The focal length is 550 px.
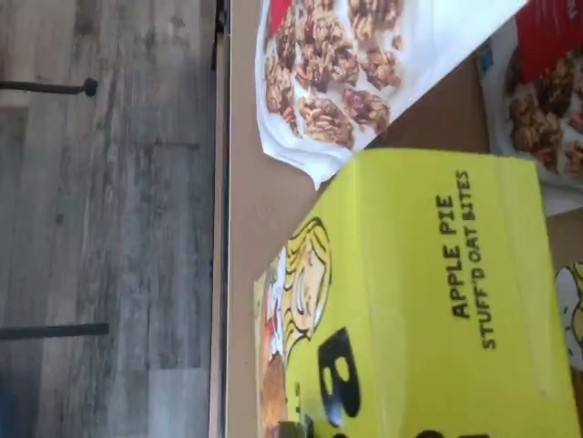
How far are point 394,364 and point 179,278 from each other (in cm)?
90.6

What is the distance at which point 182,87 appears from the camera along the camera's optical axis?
1109mm

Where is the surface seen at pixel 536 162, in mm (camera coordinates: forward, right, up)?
(283, 122, 34)

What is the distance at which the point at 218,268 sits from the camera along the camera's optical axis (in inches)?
36.60

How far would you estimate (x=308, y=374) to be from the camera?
0.507 feet

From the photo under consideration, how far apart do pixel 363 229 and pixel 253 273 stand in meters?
0.155

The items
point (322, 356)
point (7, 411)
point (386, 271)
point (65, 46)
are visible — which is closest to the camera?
point (386, 271)

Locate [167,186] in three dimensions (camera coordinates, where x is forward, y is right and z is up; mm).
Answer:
(1036, -249, 80)

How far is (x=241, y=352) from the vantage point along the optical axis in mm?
259

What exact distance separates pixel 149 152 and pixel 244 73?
31.14 inches

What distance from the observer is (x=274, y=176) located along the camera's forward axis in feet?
0.951

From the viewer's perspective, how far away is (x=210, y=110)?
1.103 meters

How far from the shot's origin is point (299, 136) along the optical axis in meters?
0.258

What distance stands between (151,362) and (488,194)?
888 millimetres

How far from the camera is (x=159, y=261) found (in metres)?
0.990

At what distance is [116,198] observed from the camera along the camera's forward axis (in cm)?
101.4

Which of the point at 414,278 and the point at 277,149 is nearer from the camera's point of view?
the point at 414,278

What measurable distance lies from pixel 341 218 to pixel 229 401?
148 millimetres

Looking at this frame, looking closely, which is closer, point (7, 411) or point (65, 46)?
point (7, 411)

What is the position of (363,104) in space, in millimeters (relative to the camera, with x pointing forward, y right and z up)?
(216, 25, 49)

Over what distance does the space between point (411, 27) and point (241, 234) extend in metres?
0.137

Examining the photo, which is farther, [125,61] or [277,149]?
[125,61]

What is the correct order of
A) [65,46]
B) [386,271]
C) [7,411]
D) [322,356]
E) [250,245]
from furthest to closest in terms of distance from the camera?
1. [65,46]
2. [7,411]
3. [250,245]
4. [322,356]
5. [386,271]
